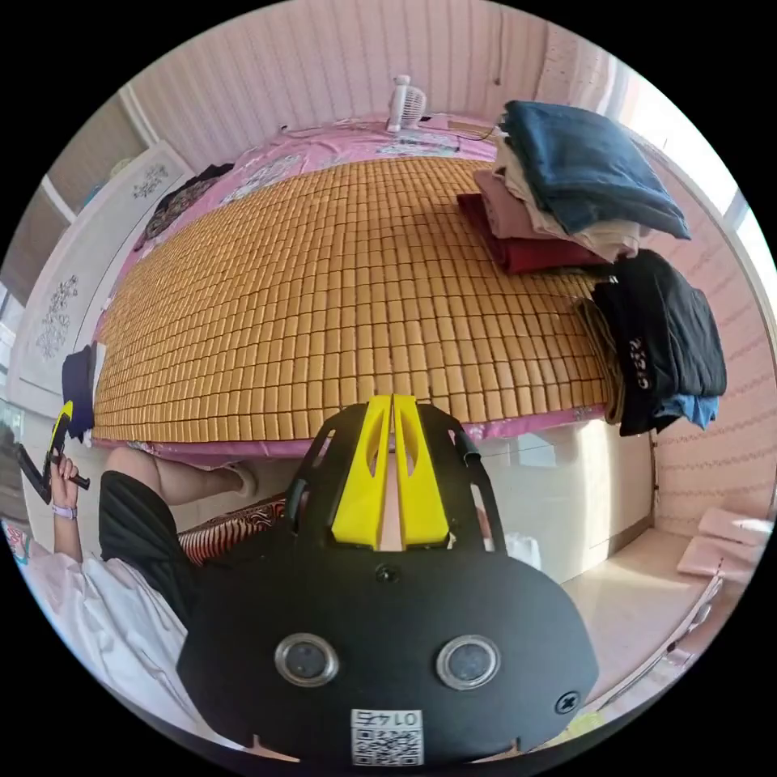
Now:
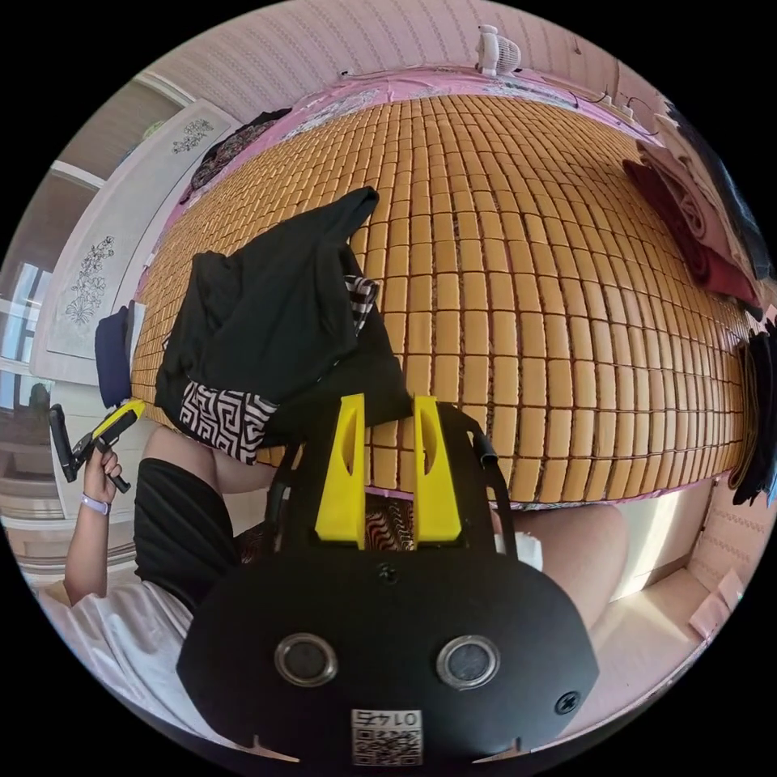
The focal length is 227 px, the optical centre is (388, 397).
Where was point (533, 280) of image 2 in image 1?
[337, 311]
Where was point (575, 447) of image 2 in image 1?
[361, 400]
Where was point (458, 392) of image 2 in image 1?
[291, 379]
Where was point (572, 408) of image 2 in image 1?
[357, 377]
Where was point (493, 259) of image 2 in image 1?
[316, 304]
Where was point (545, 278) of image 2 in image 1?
[344, 308]
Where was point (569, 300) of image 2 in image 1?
[358, 317]
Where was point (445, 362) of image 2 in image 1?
[285, 364]
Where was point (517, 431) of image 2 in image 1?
[324, 395]
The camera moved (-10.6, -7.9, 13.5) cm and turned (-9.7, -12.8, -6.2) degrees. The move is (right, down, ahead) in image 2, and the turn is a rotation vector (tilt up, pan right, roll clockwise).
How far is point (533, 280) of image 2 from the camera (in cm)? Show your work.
Match in image 1: (337, 311)
Lens distortion: too large to triangulate
Estimated depth: about 14.6 cm
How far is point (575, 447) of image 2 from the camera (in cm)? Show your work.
Match in image 1: (361, 400)
Lens distortion: too large to triangulate
Estimated depth: about 13.0 cm
